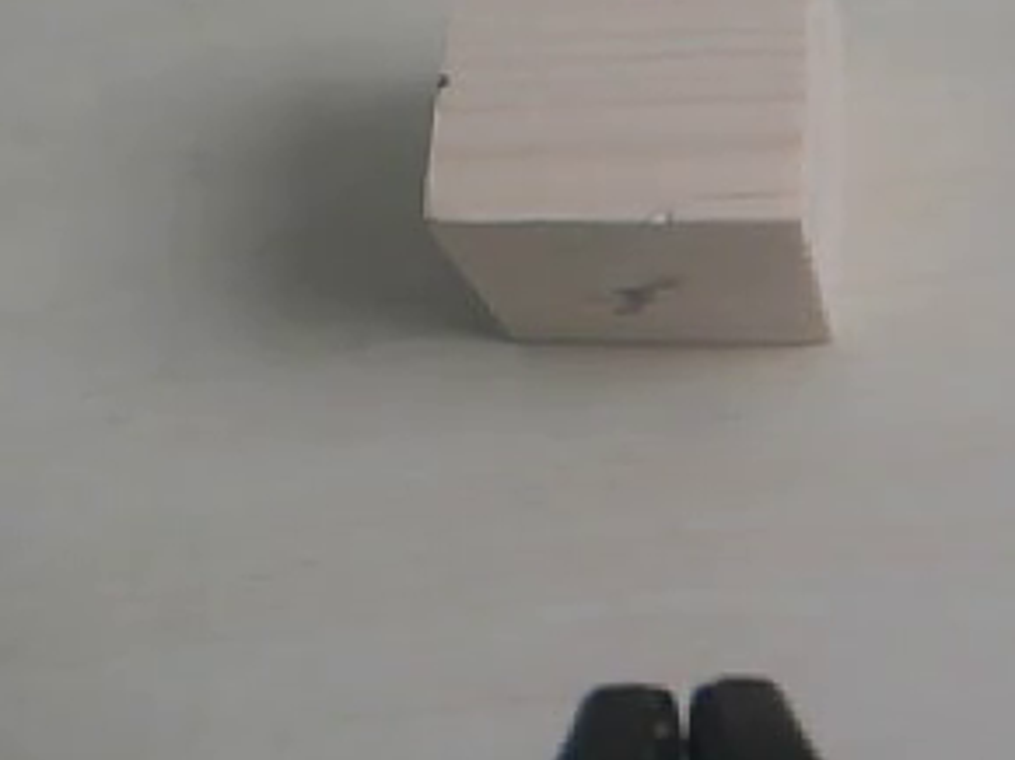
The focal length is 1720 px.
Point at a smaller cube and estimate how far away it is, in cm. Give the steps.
Position in the image: (638, 117)
Endpoints: (432, 120), (824, 120)
Span in the image = 824 - 432 = 392 px
Physical span ≈ 5.2 cm
Depth = focal length * physical span / span in the image = 1720 * 5.2 / 392 = 22.8 cm
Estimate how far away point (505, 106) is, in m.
0.228
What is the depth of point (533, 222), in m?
0.223
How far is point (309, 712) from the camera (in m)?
0.260
